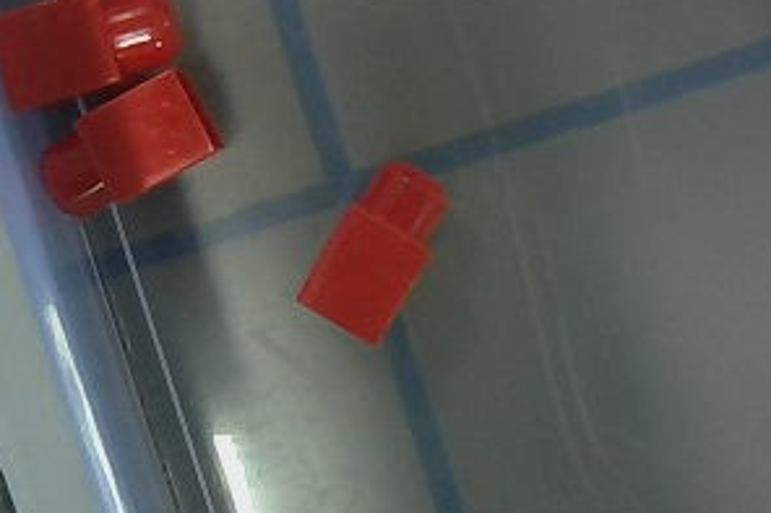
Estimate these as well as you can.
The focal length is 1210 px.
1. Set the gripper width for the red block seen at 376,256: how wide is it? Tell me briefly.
Something like 3.0 cm.
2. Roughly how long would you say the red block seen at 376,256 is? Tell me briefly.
My estimate is 5.6 cm.
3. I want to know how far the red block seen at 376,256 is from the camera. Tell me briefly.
The depth is 38.9 cm.
